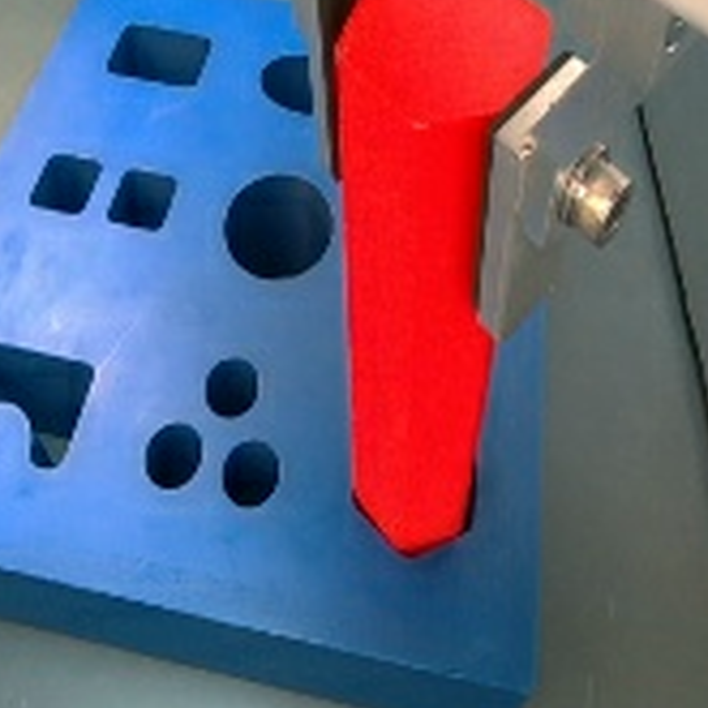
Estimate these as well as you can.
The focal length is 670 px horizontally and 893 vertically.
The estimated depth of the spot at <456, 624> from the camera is 204 mm.
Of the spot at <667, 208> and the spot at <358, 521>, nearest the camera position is the spot at <358, 521>.
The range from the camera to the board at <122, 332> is 248 mm.
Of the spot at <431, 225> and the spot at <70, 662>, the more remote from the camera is the spot at <70, 662>.
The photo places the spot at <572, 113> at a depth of 106 mm.
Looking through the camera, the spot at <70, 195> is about 296 mm away.
